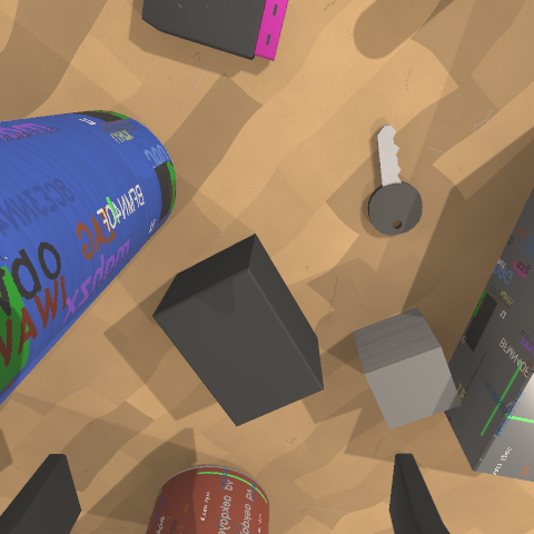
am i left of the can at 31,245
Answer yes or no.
no
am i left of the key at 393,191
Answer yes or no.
yes
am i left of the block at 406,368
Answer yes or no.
yes
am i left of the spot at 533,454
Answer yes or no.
yes
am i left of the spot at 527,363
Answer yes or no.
yes
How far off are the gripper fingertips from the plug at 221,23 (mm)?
149 millimeters
